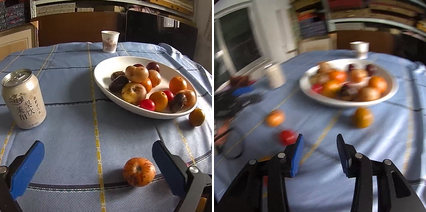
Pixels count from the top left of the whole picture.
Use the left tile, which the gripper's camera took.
Is the speckled orange fruit at (x=139, y=171) less than 310 millimetres from the camera? Return a boolean.
true
Which of the drink can at (x=23, y=99) and the yellow-orange fruit at (x=196, y=116) is at the greater distance from the camera?
the yellow-orange fruit
Given the surface at (x=27, y=197) and the surface at (x=129, y=140), return the one closer to the camera.
the surface at (x=27, y=197)
Estimate depth: the surface at (x=98, y=144). Answer in mm.
200 millimetres
Estimate the camera's range to the fruits at (x=144, y=90). Answer in mm.
243 millimetres
